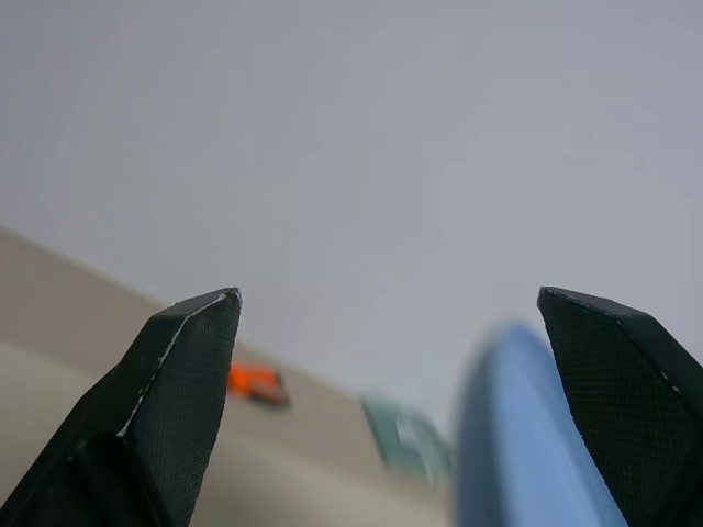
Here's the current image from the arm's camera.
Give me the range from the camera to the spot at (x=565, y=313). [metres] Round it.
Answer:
Looks like 0.09 metres.
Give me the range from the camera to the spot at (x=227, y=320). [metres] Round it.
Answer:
Looks like 0.09 metres.
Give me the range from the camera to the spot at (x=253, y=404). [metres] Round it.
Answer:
Looks like 0.52 metres.
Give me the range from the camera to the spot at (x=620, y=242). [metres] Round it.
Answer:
Looks like 0.79 metres.
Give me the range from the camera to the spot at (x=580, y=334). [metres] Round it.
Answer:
Looks like 0.09 metres.
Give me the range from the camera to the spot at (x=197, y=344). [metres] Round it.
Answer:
Looks like 0.08 metres.
